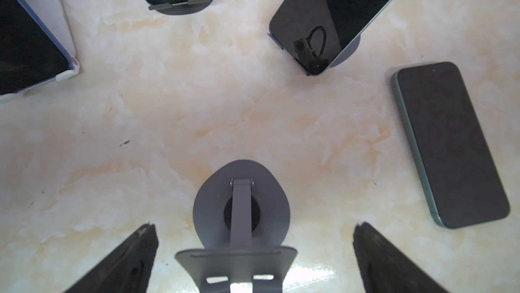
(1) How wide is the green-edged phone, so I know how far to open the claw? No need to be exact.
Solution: About 75 mm.
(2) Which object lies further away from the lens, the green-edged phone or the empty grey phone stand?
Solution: I think the green-edged phone.
